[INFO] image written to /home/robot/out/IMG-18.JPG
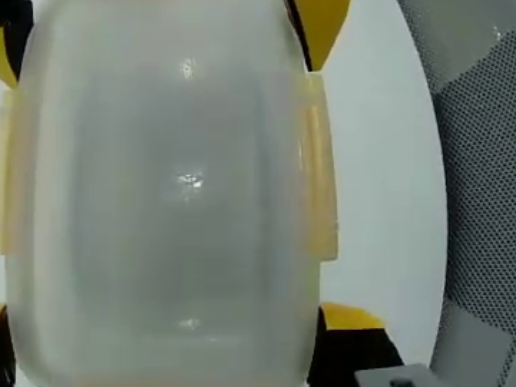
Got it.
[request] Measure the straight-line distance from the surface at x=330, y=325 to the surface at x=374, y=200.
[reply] 10.5 cm.
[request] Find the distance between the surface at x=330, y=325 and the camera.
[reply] 9.4 cm.
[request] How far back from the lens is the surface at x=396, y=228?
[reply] 18.0 cm.
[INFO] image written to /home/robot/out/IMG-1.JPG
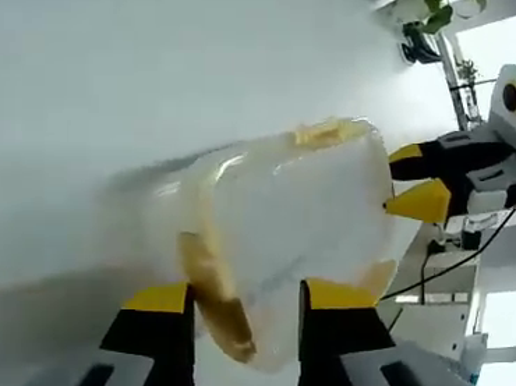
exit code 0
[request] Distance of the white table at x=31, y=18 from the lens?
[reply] 10.3 cm.
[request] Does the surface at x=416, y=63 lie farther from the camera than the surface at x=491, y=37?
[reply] No.
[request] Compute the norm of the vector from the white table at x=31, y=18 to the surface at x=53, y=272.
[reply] 13.3 cm.
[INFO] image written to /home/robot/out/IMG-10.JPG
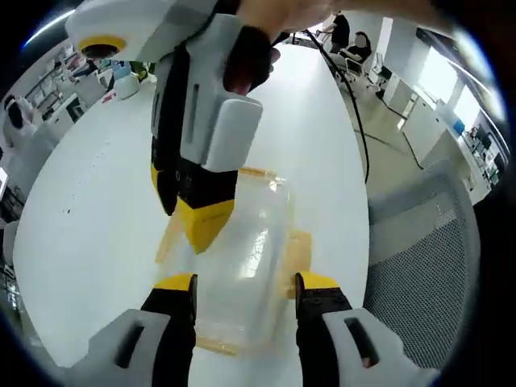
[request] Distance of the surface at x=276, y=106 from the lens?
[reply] 39.1 cm.
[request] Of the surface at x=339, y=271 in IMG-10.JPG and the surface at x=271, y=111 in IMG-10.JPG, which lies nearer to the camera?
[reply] The surface at x=339, y=271 in IMG-10.JPG.
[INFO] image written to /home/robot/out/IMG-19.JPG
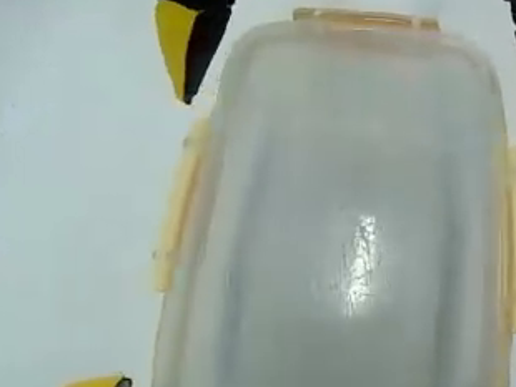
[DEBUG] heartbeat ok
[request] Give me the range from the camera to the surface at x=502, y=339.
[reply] 12.5 cm.
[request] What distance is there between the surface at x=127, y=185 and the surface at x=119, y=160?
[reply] 2.3 cm.
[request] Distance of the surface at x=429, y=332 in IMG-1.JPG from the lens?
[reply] 201.7 cm.
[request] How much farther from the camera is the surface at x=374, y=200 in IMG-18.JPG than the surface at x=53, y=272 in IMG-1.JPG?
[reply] 6.3 cm.
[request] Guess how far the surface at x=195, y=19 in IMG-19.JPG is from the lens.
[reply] 11.7 cm.
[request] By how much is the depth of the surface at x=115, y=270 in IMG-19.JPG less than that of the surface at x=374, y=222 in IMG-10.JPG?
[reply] 4.6 cm.
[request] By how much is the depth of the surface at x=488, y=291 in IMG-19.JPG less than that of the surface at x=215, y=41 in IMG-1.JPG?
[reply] 5.9 cm.
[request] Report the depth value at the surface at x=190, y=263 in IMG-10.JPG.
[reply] 19.8 cm.
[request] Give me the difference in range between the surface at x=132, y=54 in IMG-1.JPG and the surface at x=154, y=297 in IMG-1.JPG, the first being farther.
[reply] 5.1 cm.
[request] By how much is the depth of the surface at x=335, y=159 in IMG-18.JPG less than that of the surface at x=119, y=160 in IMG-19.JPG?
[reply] 5.7 cm.
